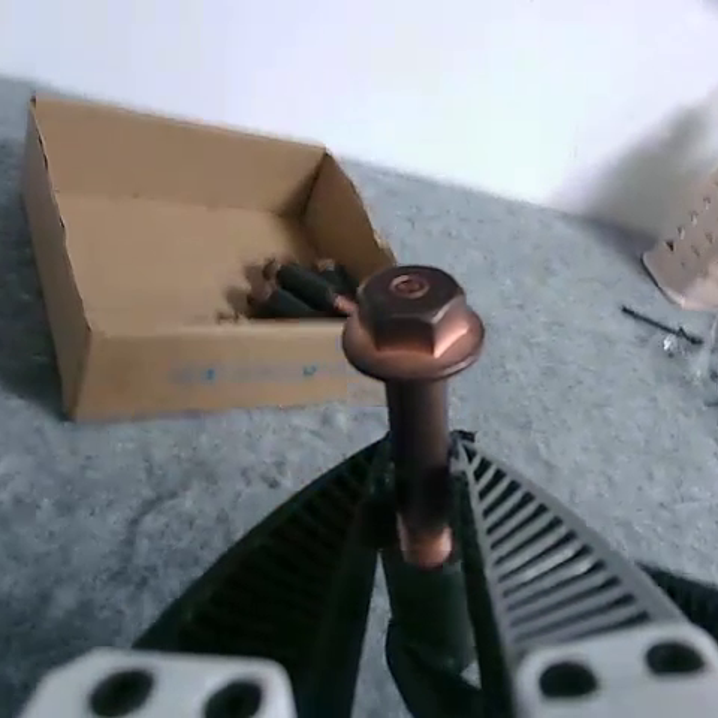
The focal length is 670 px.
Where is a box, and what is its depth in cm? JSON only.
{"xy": [151, 210], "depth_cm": 35.6}
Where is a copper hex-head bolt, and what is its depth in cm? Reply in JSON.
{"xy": [415, 332], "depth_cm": 9.5}
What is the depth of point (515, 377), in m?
0.405
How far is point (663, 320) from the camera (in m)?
0.566
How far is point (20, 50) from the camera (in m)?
0.375
